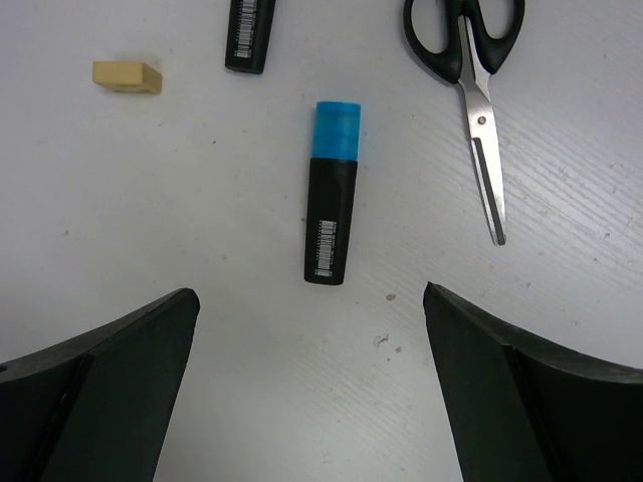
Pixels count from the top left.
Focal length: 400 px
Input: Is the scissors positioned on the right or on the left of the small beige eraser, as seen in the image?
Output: Right
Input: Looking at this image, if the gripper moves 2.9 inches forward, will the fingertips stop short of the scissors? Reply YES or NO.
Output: YES
